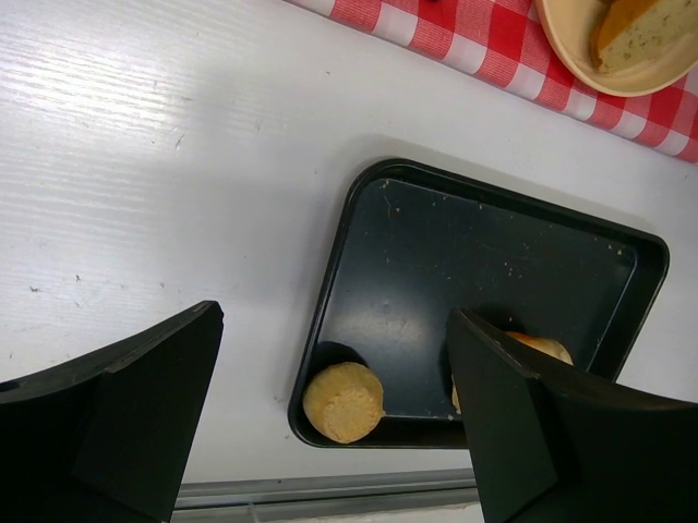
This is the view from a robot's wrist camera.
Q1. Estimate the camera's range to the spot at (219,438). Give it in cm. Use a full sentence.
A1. Measured from the camera, the spot at (219,438) is 34.8cm away.

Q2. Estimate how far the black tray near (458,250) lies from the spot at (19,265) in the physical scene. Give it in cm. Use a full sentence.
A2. The spot at (19,265) and the black tray near (458,250) are 31.1cm apart.

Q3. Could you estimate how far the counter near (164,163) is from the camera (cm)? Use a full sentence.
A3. In camera coordinates, the counter near (164,163) has a depth of 26.9cm.

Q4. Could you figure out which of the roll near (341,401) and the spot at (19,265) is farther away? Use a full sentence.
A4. Given the roll near (341,401) and the spot at (19,265), the farther one from the lens is the roll near (341,401).

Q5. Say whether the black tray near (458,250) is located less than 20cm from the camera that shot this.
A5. no

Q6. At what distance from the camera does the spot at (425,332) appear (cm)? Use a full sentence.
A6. The distance between the lens and the spot at (425,332) is 37.6cm.

